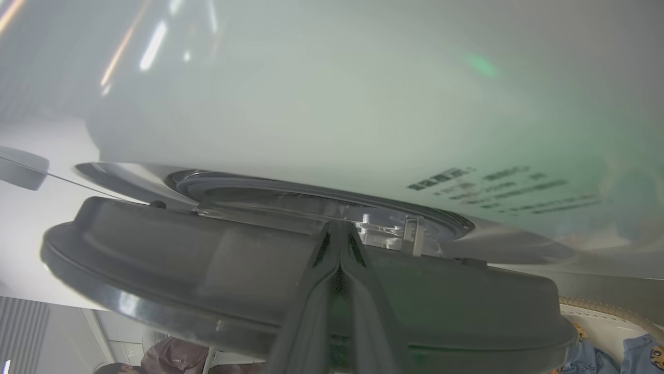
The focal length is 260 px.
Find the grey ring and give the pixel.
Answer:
[312,190]

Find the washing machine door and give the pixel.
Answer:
[207, 260]

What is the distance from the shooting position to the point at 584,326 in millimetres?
372
